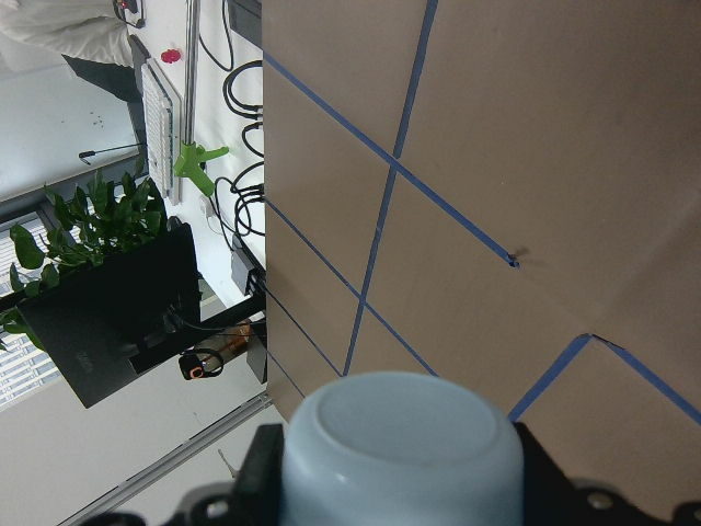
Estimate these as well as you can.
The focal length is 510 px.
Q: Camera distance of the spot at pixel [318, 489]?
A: 109mm
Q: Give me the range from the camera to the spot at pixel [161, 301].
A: 1059mm
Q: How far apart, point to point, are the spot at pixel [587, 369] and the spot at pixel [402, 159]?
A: 257mm
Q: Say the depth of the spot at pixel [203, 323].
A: 1131mm
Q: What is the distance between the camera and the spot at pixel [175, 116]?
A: 1124mm
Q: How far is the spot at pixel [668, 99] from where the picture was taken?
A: 298mm
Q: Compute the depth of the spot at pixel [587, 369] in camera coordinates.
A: 440mm
